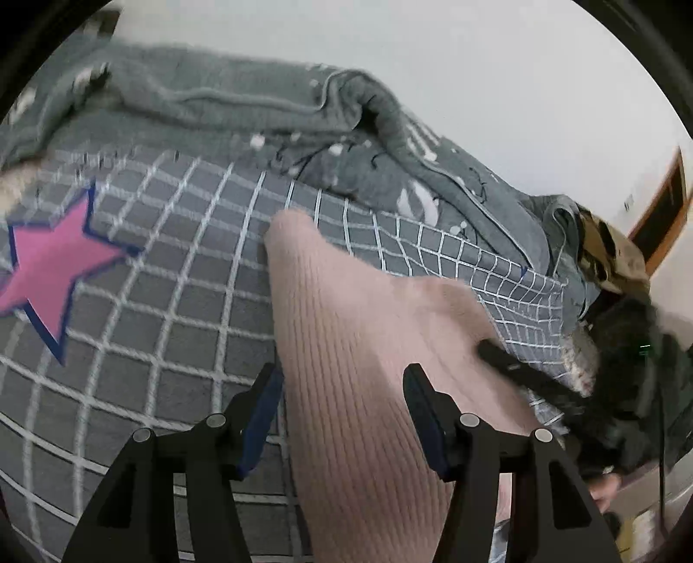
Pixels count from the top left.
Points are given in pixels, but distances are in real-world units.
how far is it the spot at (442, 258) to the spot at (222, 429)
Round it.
41 centimetres
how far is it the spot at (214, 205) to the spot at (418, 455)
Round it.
28 centimetres
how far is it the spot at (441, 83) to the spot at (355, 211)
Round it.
57 centimetres
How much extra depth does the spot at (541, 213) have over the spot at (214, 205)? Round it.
39 centimetres
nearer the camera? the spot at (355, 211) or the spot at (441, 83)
the spot at (355, 211)
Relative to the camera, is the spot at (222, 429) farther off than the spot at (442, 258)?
no
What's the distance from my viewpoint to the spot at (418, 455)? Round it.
12 centimetres
